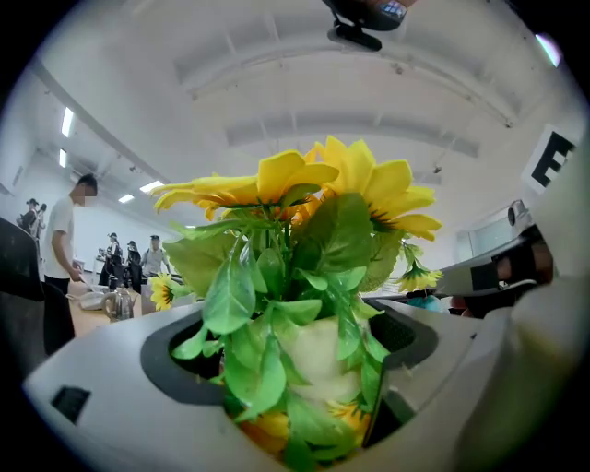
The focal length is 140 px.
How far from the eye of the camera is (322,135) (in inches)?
89.55

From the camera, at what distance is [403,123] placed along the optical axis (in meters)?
1.802

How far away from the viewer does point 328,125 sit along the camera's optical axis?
7.028ft

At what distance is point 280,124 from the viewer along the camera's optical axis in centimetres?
215.8

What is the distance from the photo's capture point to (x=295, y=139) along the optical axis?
2389mm

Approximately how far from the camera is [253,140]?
245.6 centimetres

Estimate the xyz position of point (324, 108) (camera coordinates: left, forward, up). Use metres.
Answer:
(-0.471, 1.819, 2.061)

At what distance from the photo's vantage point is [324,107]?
70.97 inches

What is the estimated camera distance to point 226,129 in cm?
213.5

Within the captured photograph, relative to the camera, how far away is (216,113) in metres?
1.769

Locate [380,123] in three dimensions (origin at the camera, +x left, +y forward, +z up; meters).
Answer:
(-1.538, 1.937, 2.032)

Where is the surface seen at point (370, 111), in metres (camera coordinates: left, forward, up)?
(-1.248, 1.749, 2.079)
